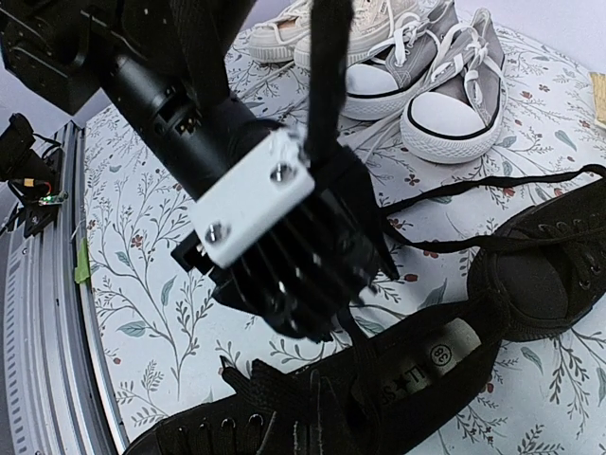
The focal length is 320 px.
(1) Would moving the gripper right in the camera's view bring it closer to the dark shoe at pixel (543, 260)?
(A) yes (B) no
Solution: (A) yes
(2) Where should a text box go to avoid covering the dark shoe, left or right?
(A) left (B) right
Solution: (A) left
